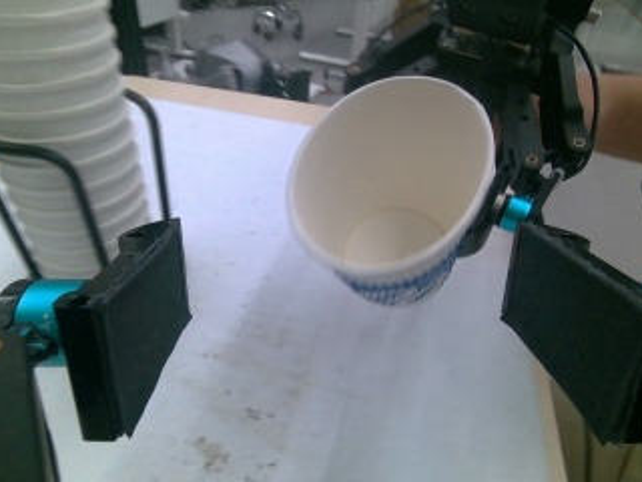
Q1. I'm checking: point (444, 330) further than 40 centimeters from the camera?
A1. no

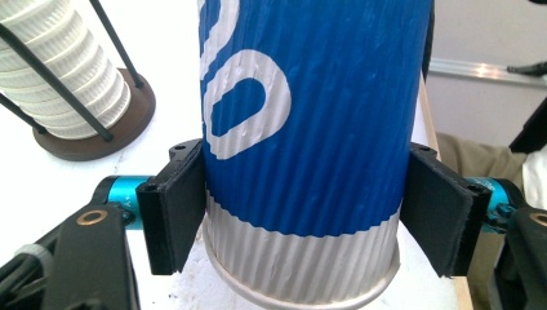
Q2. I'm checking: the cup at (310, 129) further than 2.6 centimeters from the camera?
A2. yes

